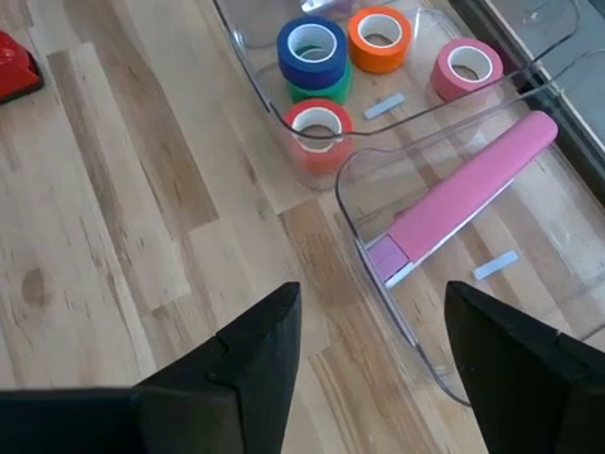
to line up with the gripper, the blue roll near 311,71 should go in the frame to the right.
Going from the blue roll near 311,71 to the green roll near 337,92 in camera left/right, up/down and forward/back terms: 0.02 m right, 0.01 m down and 0.03 m forward.
